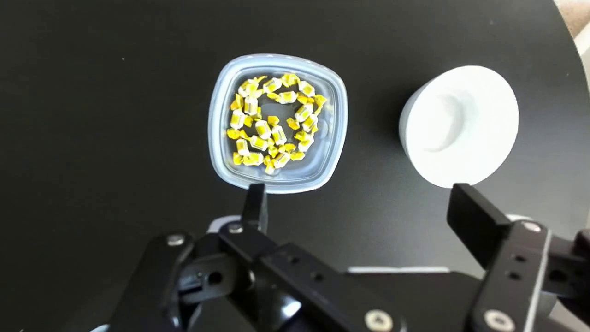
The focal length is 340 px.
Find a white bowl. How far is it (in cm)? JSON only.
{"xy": [459, 113], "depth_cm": 51.1}
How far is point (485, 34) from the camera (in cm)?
49.7
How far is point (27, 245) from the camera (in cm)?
47.1
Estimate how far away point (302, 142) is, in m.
0.483
